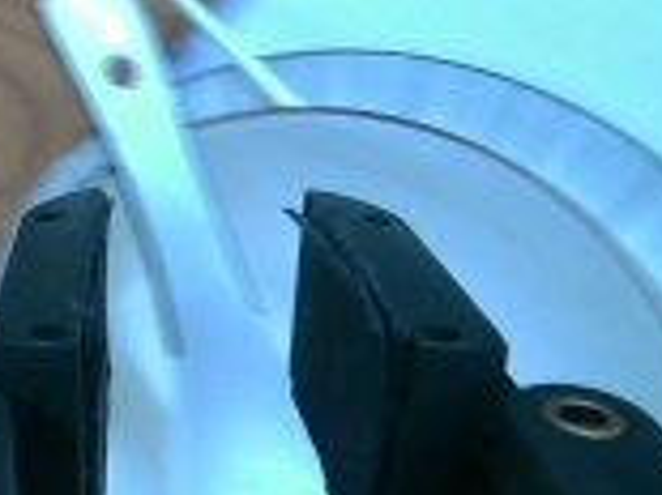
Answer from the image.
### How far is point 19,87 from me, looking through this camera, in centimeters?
24.8 cm

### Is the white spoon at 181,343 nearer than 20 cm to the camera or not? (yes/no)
Yes

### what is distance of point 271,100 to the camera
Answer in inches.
9.1 in

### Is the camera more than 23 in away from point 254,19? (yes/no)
No

